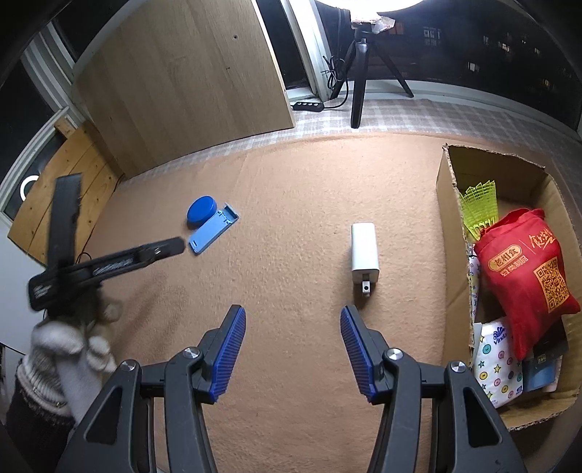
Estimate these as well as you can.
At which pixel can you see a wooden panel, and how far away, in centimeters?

[189, 80], 30 centimeters

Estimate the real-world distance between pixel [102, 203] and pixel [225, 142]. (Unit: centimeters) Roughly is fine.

Approx. 47 centimeters

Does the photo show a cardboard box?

Yep

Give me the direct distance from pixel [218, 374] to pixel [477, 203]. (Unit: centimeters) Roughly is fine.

Approx. 23 centimeters

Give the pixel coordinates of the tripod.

[358, 73]

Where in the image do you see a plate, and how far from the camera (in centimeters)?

I don't see any plate in this image.

